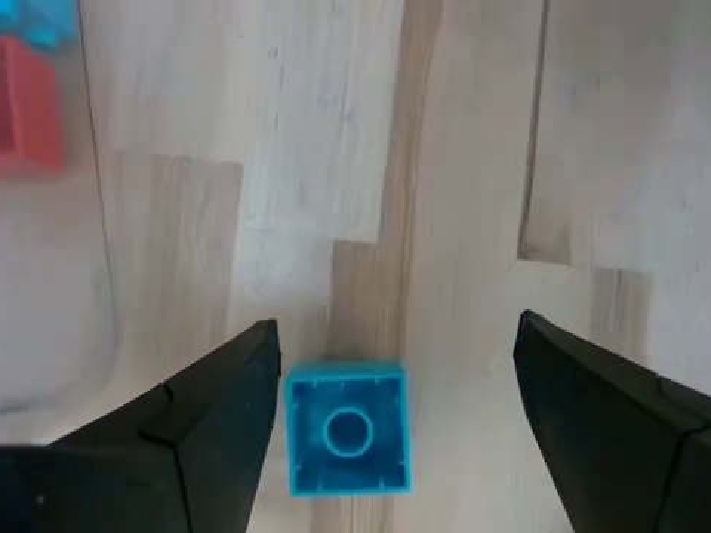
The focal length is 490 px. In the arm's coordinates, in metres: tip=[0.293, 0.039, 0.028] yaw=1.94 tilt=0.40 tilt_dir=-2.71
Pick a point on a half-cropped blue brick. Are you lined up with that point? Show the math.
Half-cropped blue brick: pixel (345, 431)
Where the gripper would land: (397, 327)
Error right in the picture ≈ -0.015 m
Error up in the picture ≈ -0.027 m
Picture right, in the arm's axes = (cos(yaw), sin(yaw)) = (cos(1.94), sin(1.94)) = (-0.361, 0.933)
Picture up, in the arm's axes = (-sin(yaw), cos(yaw)) = (-0.933, -0.361)
Move = error right × picture right + error up × picture up = -0.015 × (-0.361, 0.933) + (-0.027) × (-0.933, -0.361) = (0.031, -0.004) m
Goal = tip + move = (0.293, 0.039) + (0.031, -0.004) = (0.324, 0.035) m
Length of the move = √(0.031² + (-0.004)²) = 0.031 m
Lined up (within 0.02 m)? 0.031 ≥ 0.02, so no
